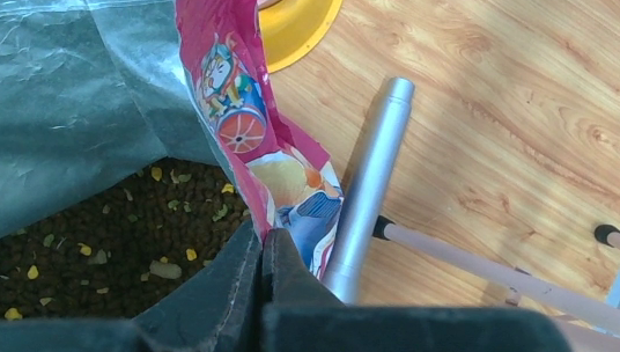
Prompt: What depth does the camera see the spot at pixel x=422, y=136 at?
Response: 46.9cm

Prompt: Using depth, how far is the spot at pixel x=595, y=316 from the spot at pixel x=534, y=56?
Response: 30.4cm

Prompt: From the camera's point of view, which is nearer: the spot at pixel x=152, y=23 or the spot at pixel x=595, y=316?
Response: The spot at pixel x=152, y=23

